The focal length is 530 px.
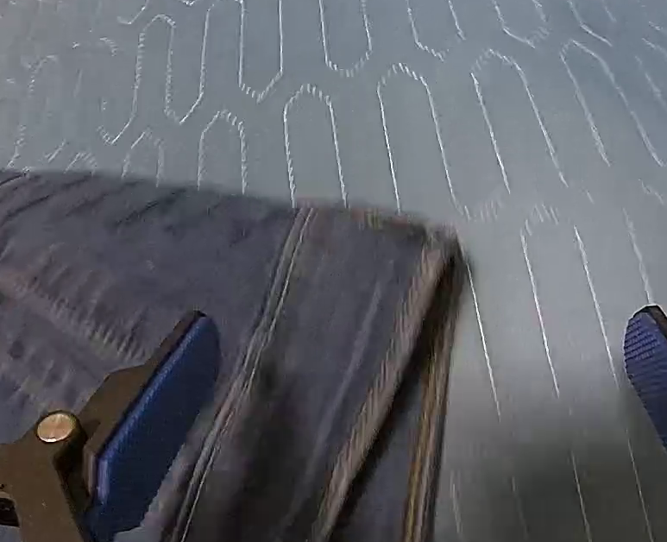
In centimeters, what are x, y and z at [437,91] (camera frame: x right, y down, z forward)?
(3.6, -6.3, 17.7)

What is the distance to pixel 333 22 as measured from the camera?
0.649ft

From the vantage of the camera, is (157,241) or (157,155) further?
(157,155)

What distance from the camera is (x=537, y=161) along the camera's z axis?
0.161 m

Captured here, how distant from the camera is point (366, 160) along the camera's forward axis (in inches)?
6.92

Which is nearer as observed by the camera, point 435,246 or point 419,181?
point 435,246

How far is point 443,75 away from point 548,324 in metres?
0.096

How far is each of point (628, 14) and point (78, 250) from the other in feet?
0.743

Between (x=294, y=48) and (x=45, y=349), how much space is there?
0.146m

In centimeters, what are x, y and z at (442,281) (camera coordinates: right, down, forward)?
(3.2, 0.3, 15.7)

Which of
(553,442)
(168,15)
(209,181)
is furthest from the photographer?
(168,15)

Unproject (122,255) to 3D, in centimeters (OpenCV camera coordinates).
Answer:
(-7.0, -0.3, 16.6)

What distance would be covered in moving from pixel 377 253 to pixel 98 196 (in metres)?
0.104

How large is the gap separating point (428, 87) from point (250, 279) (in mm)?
92

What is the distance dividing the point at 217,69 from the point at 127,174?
0.056 meters

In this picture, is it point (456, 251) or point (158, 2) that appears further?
point (158, 2)

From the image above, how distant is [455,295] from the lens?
0.156 metres

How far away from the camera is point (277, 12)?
0.206 metres

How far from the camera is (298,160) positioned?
0.597 ft

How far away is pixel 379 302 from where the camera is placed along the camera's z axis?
142mm

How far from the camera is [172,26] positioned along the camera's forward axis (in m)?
0.219

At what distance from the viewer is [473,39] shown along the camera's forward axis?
7.11 inches

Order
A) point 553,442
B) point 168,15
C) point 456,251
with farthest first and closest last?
point 168,15, point 456,251, point 553,442
